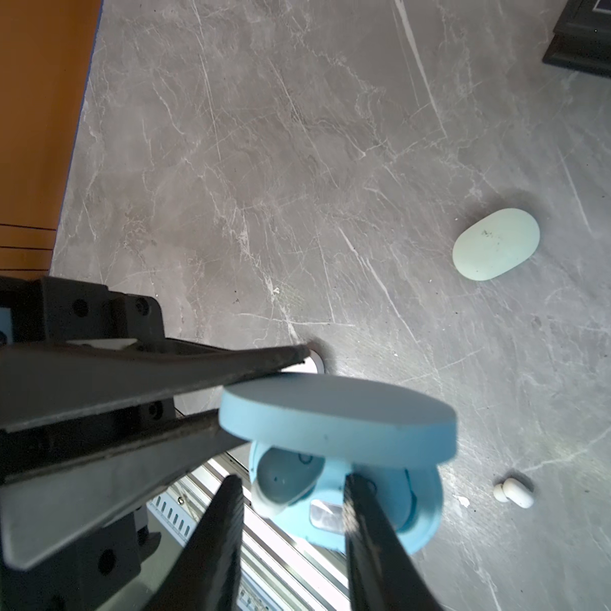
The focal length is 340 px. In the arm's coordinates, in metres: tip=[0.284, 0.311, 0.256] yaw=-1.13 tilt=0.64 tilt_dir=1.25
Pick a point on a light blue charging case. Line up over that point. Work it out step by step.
Light blue charging case: at (326, 427)
Spot straight below the gripper: (304, 473)
Offset right in the picture ≈ 0.018 m
Offset up in the picture ≈ 0.026 m
Picture right, in the arm's axes = (cos(yaw), sin(yaw)) = (cos(-1.13), sin(-1.13)) = (0.427, -0.904)
Picture up, in the arm's axes = (-sin(yaw), cos(yaw)) = (0.904, 0.427)
Move = offset right * picture right + offset up * picture up = 0.018 * (0.427, -0.904) + 0.026 * (0.904, 0.427) = (0.031, -0.005) m
Goal = tip + move = (0.284, 0.311) + (0.031, -0.005) = (0.315, 0.306) m
Distance to move = sqrt(0.031^2 + (-0.005)^2) = 0.031 m
Lined up to begin with (within 0.02 m)? 0.031 >= 0.02, so no
